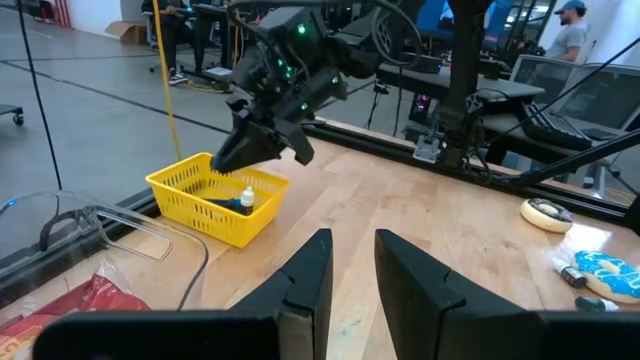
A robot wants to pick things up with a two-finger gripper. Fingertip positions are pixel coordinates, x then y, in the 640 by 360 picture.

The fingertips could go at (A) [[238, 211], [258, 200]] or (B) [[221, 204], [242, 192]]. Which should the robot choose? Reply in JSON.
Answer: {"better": "A", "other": "misses"}

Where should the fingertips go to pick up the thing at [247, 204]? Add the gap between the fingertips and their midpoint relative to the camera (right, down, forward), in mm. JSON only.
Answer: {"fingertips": [[233, 197], [262, 213]], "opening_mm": 55, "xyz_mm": [-102, 29, 440]}

